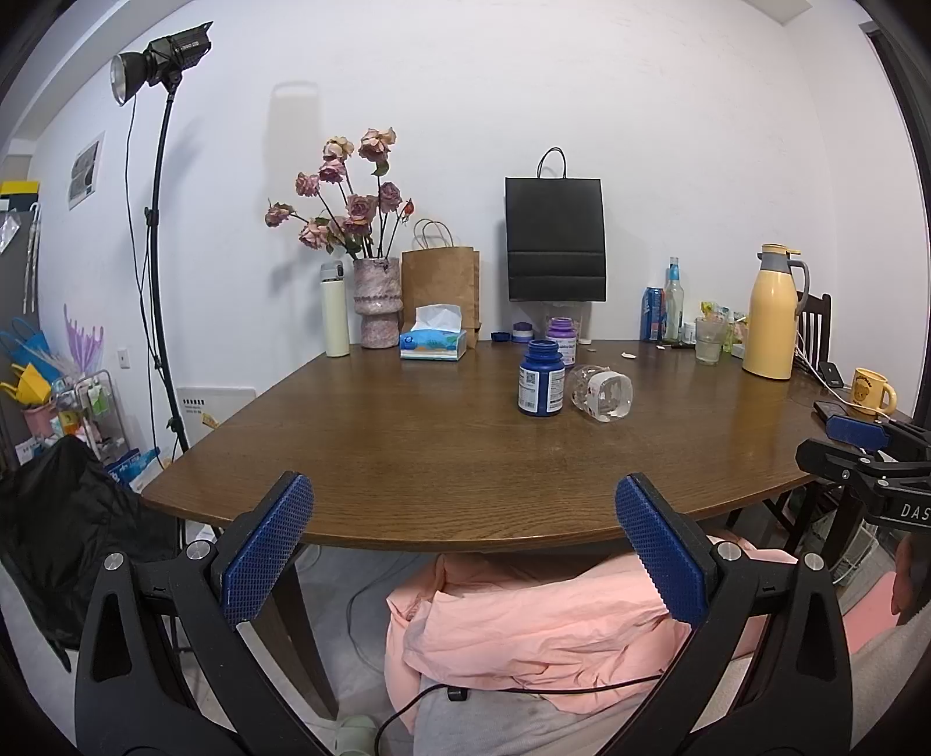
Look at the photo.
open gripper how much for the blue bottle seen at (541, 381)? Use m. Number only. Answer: 0.062
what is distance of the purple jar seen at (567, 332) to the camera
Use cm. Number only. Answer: 70.5
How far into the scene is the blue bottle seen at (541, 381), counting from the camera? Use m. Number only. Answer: 0.474
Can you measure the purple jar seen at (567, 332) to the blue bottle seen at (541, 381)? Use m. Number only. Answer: 0.271
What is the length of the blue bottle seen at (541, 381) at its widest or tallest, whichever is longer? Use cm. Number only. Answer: 10.4
